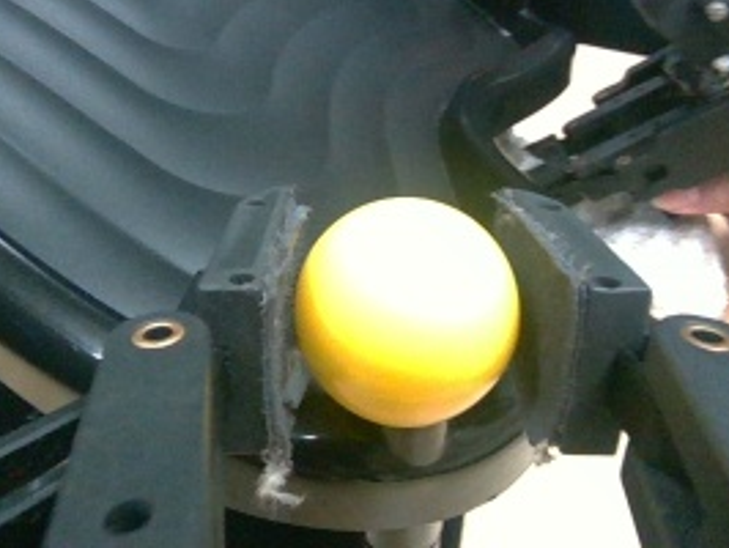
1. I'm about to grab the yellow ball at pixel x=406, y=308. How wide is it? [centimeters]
Roughly 3.4 cm.
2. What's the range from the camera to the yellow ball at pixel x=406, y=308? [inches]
Roughly 3.2 in.
